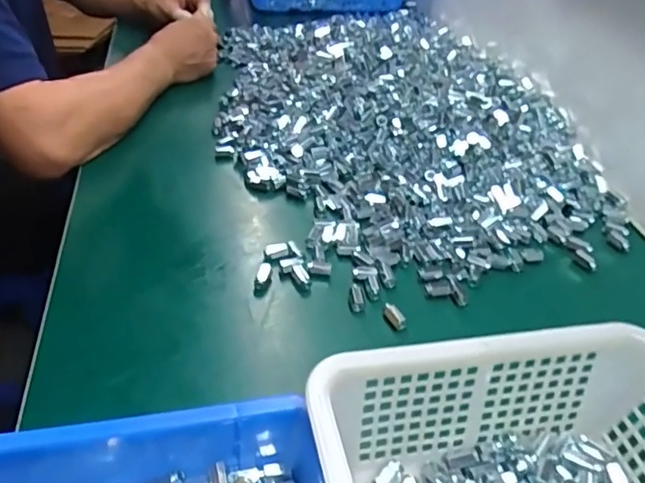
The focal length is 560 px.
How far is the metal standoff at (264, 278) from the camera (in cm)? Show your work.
Edges: (267, 262), (259, 291)
Physical size: about 2.7 cm
Apparent size = sqrt((267 - 259)^2 + (291 - 262)^2) = 30 px
Depth = focal length * physical size / apparent size = 560 * 2.7 / 30 = 50.4 cm
